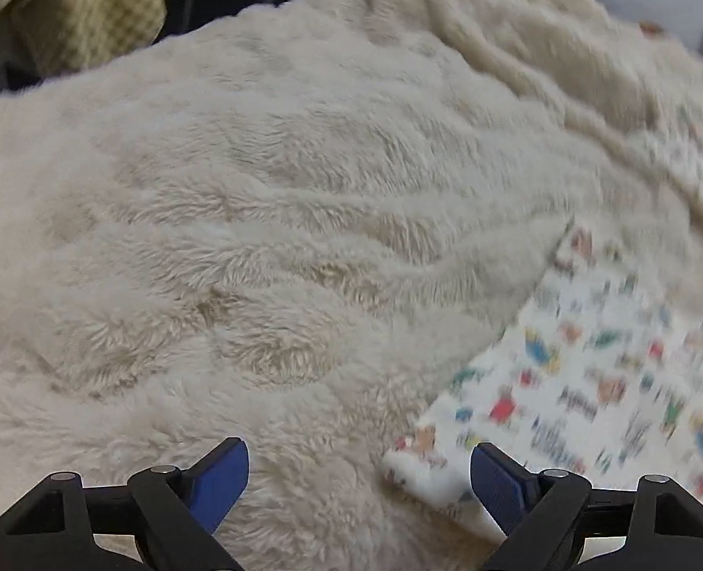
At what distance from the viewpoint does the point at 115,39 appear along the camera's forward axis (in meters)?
0.781

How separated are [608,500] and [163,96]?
1.503 feet

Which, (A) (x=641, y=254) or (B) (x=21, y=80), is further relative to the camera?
(B) (x=21, y=80)

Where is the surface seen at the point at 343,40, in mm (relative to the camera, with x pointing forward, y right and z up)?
(564, -13, 334)

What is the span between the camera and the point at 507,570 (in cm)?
6.0

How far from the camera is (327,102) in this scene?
0.418m

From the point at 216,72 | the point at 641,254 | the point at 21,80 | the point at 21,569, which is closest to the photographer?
the point at 21,569

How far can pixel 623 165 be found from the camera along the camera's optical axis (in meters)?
0.421

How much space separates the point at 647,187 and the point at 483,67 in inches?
10.33

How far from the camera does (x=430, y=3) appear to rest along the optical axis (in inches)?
22.86

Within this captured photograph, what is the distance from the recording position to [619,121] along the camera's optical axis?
0.506m

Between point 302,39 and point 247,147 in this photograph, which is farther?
point 302,39

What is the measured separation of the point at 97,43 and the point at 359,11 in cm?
54.9

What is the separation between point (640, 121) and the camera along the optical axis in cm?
49.6

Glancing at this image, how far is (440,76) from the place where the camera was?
0.517m

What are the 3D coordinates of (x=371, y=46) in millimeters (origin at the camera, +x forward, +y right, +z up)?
(563, 25, 323)

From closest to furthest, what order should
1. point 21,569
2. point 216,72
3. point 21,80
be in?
point 21,569 → point 216,72 → point 21,80

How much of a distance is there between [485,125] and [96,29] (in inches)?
31.05

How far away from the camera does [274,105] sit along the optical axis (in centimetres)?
39.8

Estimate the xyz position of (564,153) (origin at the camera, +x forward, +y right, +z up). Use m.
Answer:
(0.441, 0.222, 0.146)

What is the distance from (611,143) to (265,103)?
0.367m

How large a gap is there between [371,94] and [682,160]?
40.6 cm

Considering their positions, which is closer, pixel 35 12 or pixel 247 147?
pixel 247 147
